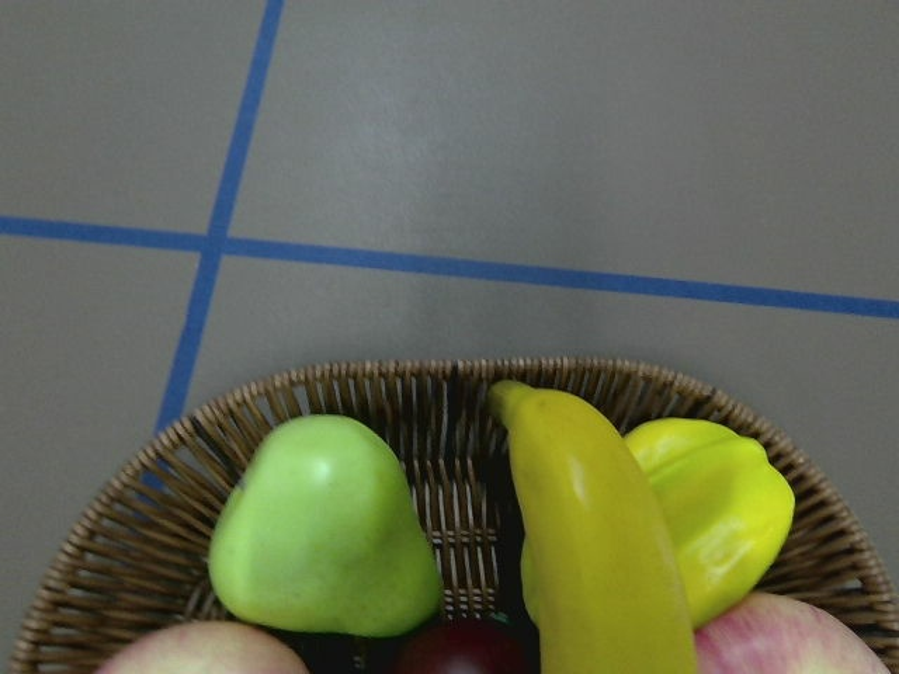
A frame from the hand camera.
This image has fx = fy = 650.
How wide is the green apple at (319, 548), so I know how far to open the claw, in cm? 6.1 cm
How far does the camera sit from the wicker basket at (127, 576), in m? 0.216 m
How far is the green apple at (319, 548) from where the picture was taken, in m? 0.180 m
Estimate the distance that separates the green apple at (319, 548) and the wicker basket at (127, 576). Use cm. 8.3 cm
